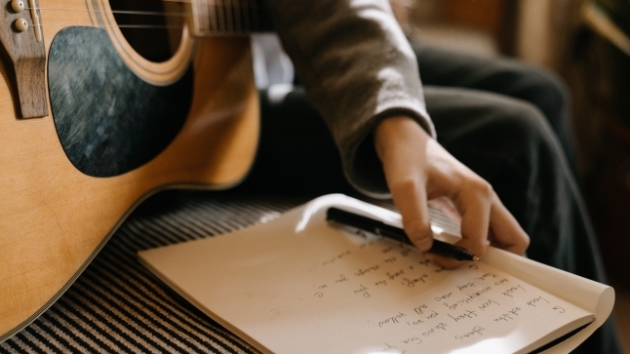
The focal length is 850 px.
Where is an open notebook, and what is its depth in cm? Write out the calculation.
Pixel: (381, 307)
Opposite edges: (143, 260), (584, 338)
Apparent size = √((584 − 143)² + (338 − 260)²) = 448 px
Real size ≈ 30.6 cm
Distance from the camera = focal length × real size ÷ apparent size = 850 × 30.6 ÷ 448 = 58.1 cm
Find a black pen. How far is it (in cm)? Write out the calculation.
Pixel: (395, 234)
Opposite edges: (327, 211), (479, 259)
Apparent size = √((479 − 327)² + (259 − 211)²) = 159 px
Real size ≈ 12.5 cm
Distance from the camera = focal length × real size ÷ apparent size = 850 × 12.5 ÷ 159 = 66.8 cm
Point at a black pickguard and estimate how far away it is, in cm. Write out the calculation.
Pixel: (109, 104)
Opposite edges: (53, 42), (158, 153)
Apparent size = √((158 − 53)² + (153 − 42)²) = 153 px
Real size ≈ 11.5 cm
Distance from the camera = focal length × real size ÷ apparent size = 850 × 11.5 ÷ 153 = 63.9 cm
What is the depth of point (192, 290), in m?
0.608
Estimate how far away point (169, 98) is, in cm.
71.2
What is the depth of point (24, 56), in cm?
56.1
